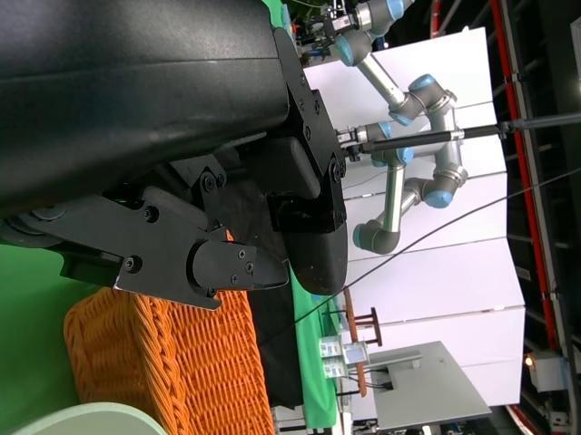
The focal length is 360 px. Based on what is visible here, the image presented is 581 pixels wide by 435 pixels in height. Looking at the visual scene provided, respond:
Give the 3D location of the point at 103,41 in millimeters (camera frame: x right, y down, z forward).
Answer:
(-32, -30, 58)

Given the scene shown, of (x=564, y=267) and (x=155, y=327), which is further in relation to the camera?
(x=564, y=267)

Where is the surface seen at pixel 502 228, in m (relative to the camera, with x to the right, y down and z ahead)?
(1.183, 0.059, 2.021)

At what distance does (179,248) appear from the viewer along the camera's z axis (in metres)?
0.099

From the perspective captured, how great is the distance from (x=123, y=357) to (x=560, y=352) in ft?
16.411

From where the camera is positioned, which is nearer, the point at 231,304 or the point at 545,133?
the point at 231,304

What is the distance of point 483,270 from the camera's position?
202.5 centimetres

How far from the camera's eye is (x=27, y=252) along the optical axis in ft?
0.756

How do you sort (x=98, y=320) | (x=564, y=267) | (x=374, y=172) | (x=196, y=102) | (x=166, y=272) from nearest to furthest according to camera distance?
(x=196, y=102), (x=166, y=272), (x=98, y=320), (x=374, y=172), (x=564, y=267)

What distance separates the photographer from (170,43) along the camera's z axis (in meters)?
0.067

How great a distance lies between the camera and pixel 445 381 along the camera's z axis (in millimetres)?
1314

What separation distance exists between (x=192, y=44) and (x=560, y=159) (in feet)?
15.719

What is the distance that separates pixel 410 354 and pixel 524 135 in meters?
3.685

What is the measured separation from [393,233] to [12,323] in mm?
1409

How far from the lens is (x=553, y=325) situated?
3.888 metres

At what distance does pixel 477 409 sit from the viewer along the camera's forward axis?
114.4 centimetres

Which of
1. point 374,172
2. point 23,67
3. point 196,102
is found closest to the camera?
point 23,67

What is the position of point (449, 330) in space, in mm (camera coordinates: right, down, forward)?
(879, 643, 2021)

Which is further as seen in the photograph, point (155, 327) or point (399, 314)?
point (399, 314)

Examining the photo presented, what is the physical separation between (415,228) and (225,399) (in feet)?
6.150

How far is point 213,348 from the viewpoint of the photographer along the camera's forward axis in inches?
14.76

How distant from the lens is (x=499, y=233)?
79.92 inches

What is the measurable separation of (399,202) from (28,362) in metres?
1.401
